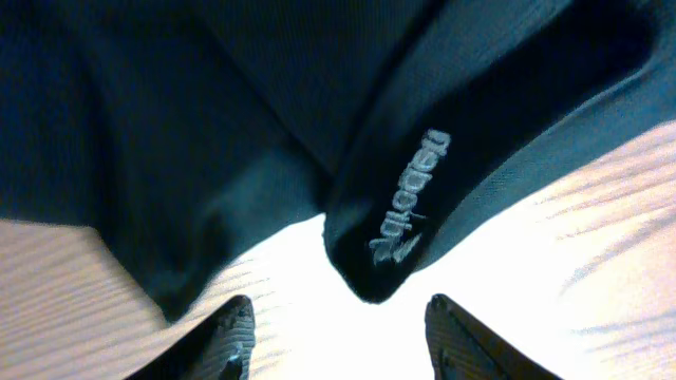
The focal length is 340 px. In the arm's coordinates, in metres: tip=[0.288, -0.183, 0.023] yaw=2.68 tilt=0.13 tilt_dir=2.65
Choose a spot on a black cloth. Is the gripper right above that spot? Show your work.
Black cloth: at (212, 119)
Spot straight below the gripper: (327, 249)
Offset right in the picture: about -0.033 m
Offset up in the picture: about 0.047 m
Picture right, in the arm's axes = (cos(yaw), sin(yaw)) = (cos(2.68), sin(2.68)) = (-0.895, 0.445)
Picture up, in the arm's axes = (-sin(yaw), cos(yaw)) = (-0.445, -0.895)
Move = offset right * picture right + offset up * picture up = -0.033 * (-0.895, 0.445) + 0.047 * (-0.445, -0.895) = (0.009, -0.057) m
Target = tip + move = (0.288, -0.183) + (0.009, -0.057) = (0.297, -0.240) m
Distance to move = sqrt(0.009^2 + (-0.057)^2) = 0.058 m
Lined up (within 0.02 m)? 0.058 >= 0.02, so no
